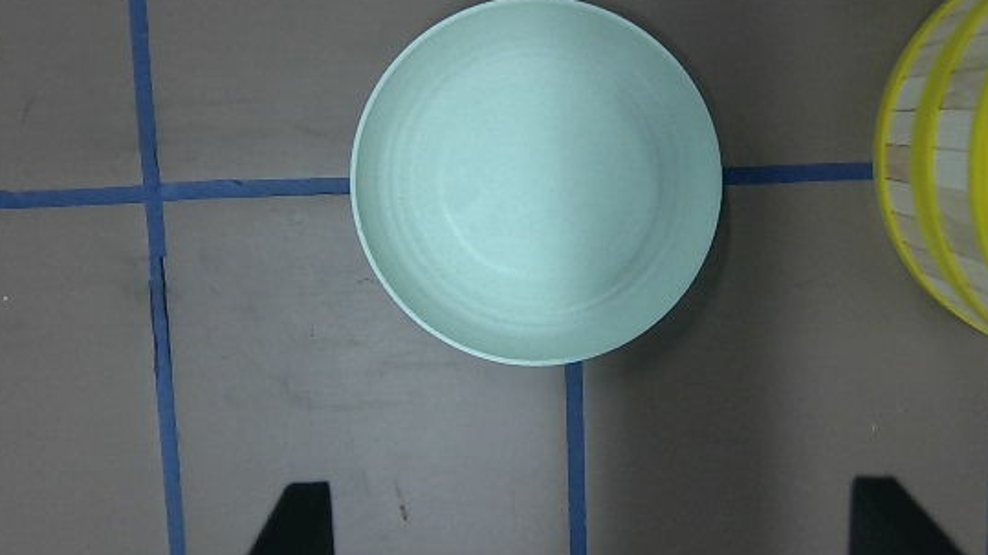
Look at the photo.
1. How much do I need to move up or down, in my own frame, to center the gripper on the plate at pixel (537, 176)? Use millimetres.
Up: 34 mm.
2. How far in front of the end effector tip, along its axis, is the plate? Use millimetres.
Roughly 325 mm.
